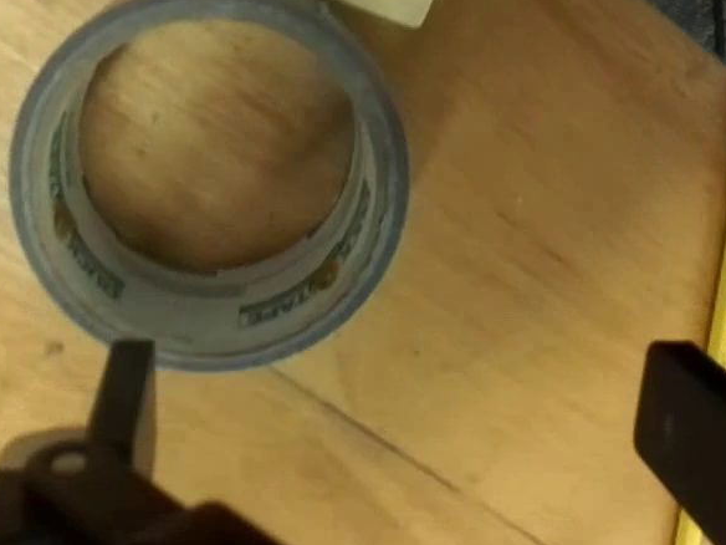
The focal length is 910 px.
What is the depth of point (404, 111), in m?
0.245
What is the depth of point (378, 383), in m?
0.276
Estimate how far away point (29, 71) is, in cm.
24.4
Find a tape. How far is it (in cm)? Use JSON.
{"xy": [233, 317], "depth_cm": 23.2}
